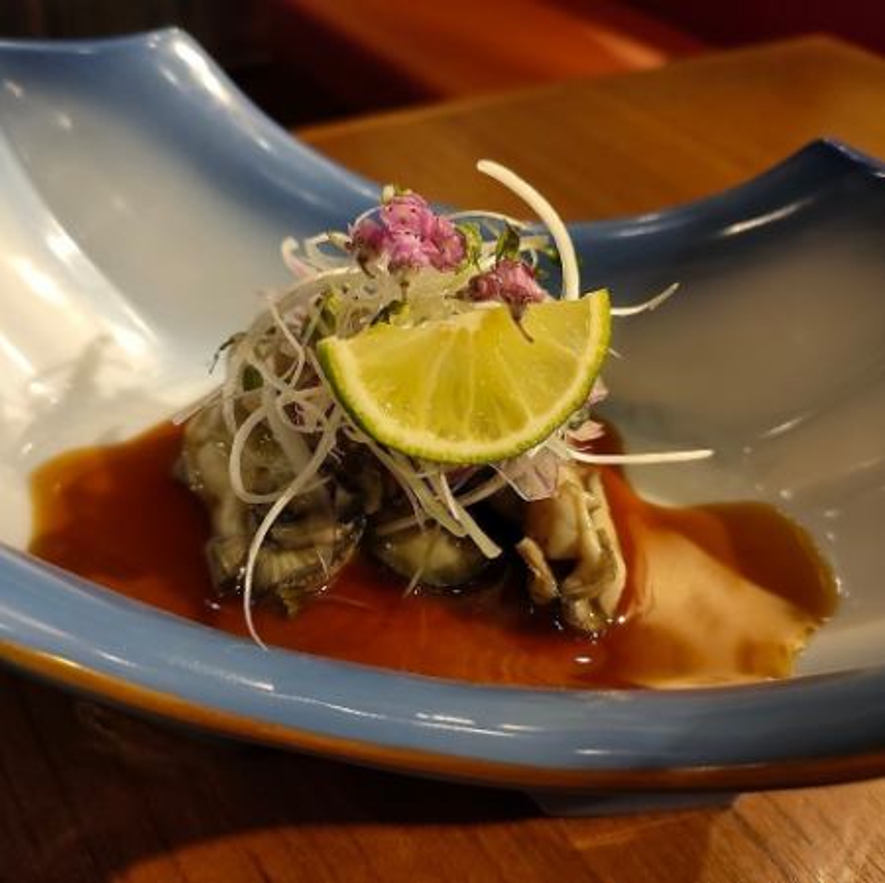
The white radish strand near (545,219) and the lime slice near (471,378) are 45 mm apart.
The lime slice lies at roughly 253 mm from the camera.
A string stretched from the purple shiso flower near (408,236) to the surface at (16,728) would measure 94 mm.
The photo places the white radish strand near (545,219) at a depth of 286 mm.
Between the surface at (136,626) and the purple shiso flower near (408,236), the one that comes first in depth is the surface at (136,626).
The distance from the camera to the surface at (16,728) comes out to 249 mm.
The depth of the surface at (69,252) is 328 mm.
